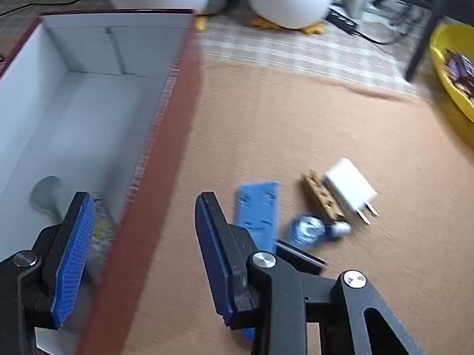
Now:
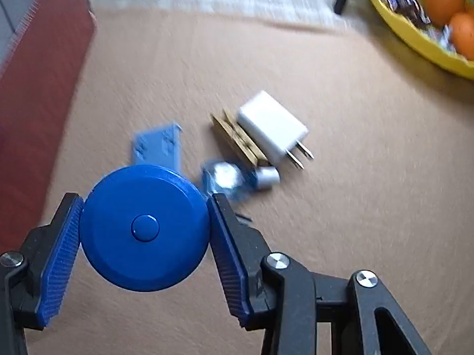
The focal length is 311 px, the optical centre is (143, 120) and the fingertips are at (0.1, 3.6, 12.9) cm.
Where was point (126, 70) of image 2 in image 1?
[232, 124]
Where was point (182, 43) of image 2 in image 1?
[279, 103]
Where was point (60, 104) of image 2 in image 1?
[178, 153]
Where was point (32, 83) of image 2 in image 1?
[168, 142]
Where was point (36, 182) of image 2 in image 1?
[158, 221]
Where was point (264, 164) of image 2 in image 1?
[340, 220]
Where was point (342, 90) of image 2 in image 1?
[404, 155]
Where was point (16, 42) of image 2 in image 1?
[163, 109]
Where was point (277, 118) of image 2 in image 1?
[354, 181]
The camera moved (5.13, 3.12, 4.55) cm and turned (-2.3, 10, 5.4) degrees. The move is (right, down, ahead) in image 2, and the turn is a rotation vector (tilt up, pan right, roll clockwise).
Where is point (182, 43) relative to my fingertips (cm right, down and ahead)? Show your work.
Match in image 1: (279, 103)
Lens distortion: significant, but it mostly cancels in the depth
With the camera's turn undone = (279, 103) rotated by (2.3, -10, -5.4) degrees = (216, 82)
Shift in y = 82 - 43 = 39 px
Pixels from centre = 82 - 120 = -38 px
Depth = (focal length * move down - pixels from centre * move ahead) / shift = (311 * 3.12 - (-38) * 4.55) / 39 = (970.32 - (-172.9)) / 39 = 1143.22 / 39 = 29.3 cm
Right of the camera ≈ 3.8 cm
Down from the camera ≈ -7.5 cm
From the fingertips = (right, down, depth) - fingertips = (3.8, -7.5, 29.3) - (0.1, 3.6, 12.9) = (3.7, -11.1, 16.4) cm
Between the fingers? no
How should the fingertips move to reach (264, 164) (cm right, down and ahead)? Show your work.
Match in image 1: (340, 220)
Lens distortion: too large to triangulate
Depth by eye ≈ 20.2 cm
Right of the camera ≈ 8.3 cm
Down from the camera ≈ 3.0 cm
From the fingertips = (right, down, depth) - fingertips = (8.3, 3.0, 20.2) - (0.1, 3.6, 12.9) = (8.2, -0.6, 7.3) cm
Between the fingers? no
